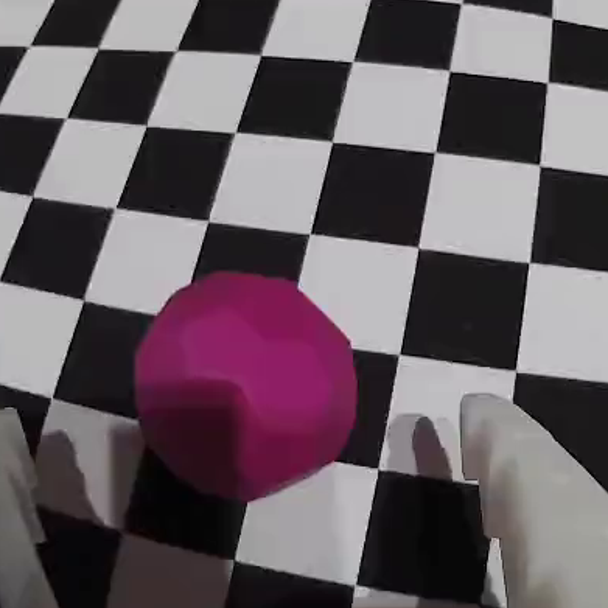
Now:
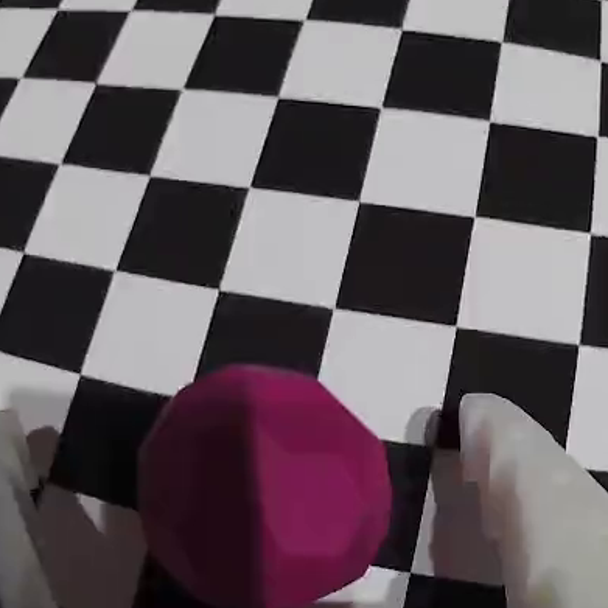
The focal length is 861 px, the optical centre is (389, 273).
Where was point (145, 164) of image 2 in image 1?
[142, 116]
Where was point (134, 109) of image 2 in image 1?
[132, 70]
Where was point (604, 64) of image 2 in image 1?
[556, 21]
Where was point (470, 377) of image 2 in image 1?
[431, 291]
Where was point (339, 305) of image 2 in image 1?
[315, 231]
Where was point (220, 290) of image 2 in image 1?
[209, 221]
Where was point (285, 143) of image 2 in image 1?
[267, 95]
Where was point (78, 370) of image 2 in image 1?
[82, 297]
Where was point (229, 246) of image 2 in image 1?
[217, 183]
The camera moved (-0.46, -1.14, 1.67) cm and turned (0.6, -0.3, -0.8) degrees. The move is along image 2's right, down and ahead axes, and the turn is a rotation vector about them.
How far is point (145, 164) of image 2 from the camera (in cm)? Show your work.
In image 1: (142, 116)
Lens distortion: too large to triangulate
Depth ≈ 15.4 cm
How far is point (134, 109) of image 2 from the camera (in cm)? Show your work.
In image 1: (132, 70)
Lens distortion: too large to triangulate
Depth ≈ 16.0 cm
